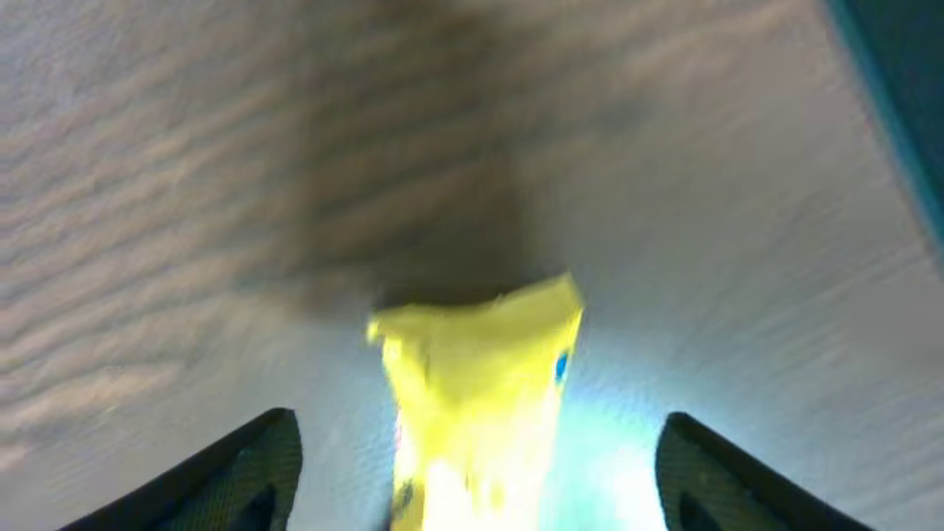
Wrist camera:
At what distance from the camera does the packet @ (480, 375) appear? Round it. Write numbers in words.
Fourteen centimetres.
